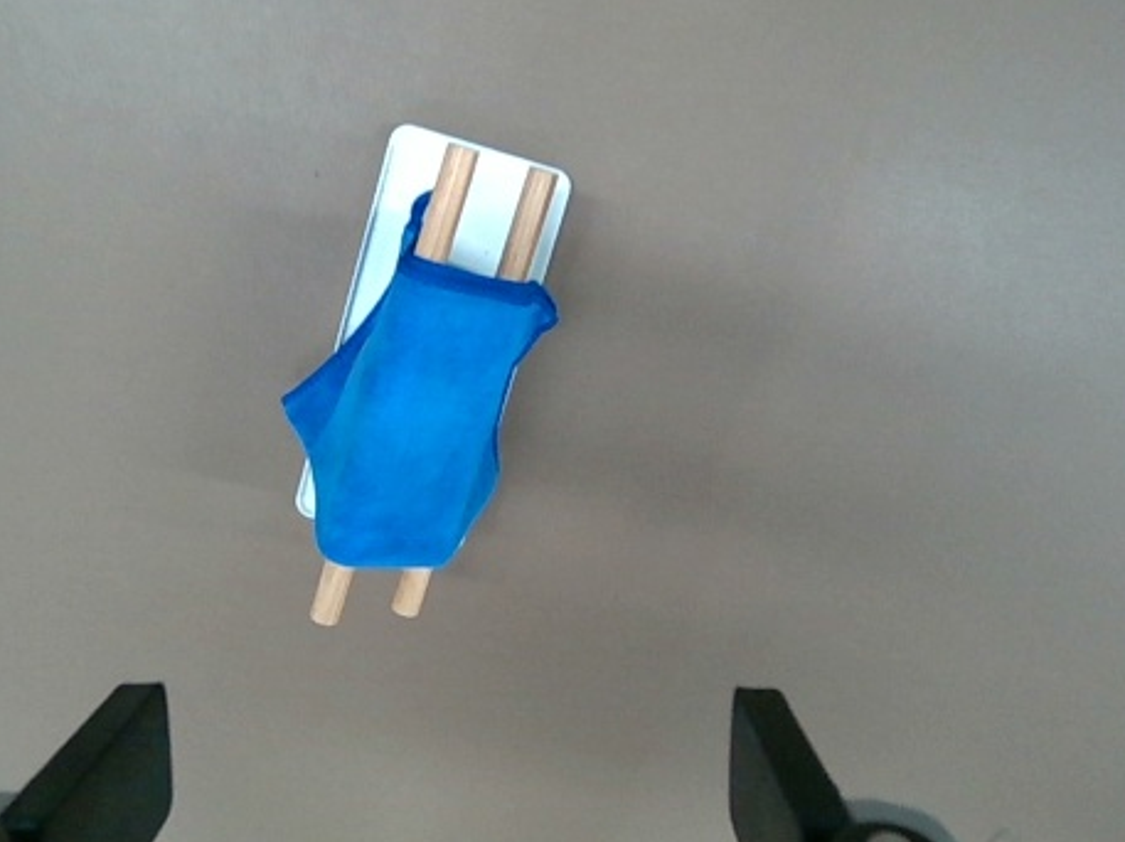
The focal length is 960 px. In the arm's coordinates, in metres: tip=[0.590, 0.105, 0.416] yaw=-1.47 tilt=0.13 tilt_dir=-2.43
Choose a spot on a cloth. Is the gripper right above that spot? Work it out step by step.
Cloth: at (395, 422)
Going straight down, the gripper lands at: (439, 397)
Offset right in the picture ≈ -0.021 m
Offset up in the picture ≈ -0.010 m
Picture right, in the arm's axes = (cos(yaw), sin(yaw)) = (cos(-1.47), sin(-1.47)) = (0.101, -0.995)
Picture up, in the arm's axes = (-sin(yaw), cos(yaw)) = (0.995, 0.101)
Move = offset right · picture right + offset up · picture up = -0.021 · (0.101, -0.995) + (-0.010) · (0.995, 0.101) = (-0.012, 0.020) m
Goal = tip + move = (0.590, 0.105) + (-0.012, 0.020) = (0.578, 0.125) m
Distance to move = √((-0.012)² + 0.020²) = 0.023 m
Lined up (within 0.02 m)? 0.023 ≥ 0.02, so no
